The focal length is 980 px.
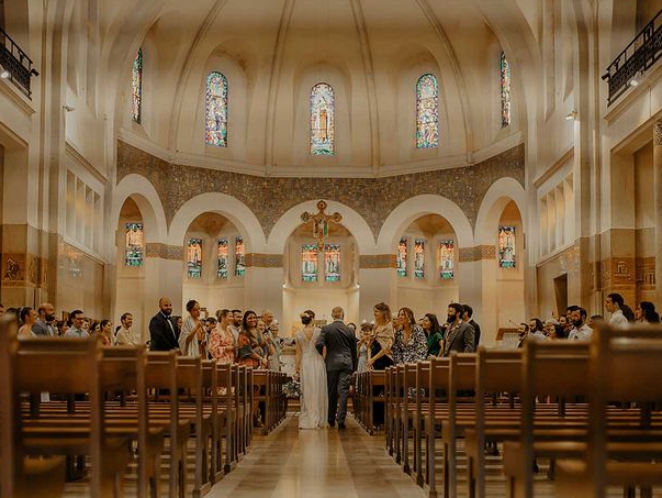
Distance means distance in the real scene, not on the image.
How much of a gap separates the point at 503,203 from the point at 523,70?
456 cm

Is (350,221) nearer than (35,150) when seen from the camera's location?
No

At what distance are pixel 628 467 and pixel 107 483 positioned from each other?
2442 mm

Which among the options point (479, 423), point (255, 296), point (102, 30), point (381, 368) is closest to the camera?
point (479, 423)

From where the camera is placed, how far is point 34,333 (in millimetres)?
11885

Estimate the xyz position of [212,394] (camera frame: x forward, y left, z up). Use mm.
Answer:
(8229, 998, -1219)

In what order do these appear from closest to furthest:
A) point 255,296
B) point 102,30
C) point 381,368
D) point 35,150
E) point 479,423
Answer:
point 479,423 → point 381,368 → point 35,150 → point 102,30 → point 255,296

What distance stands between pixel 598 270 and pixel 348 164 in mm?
13268

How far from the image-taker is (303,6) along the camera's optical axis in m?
27.0

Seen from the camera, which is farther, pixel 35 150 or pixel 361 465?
pixel 35 150

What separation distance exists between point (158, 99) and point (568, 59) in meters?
12.0

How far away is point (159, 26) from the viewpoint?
26208mm

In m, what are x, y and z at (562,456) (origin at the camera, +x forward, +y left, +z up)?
(4.54, -1.08, -0.96)

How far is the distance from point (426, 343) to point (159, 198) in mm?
15140

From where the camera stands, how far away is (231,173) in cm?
2851

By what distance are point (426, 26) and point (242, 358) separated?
15.5 m

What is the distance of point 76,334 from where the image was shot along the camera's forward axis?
1280cm

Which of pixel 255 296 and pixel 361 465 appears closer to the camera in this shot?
pixel 361 465

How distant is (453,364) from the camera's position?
244 inches

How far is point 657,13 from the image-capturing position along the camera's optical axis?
52.0ft

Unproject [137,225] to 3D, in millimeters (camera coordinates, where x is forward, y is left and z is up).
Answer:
(28593, 5645, 673)

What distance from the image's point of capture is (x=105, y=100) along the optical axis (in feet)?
74.7

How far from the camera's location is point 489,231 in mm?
26880
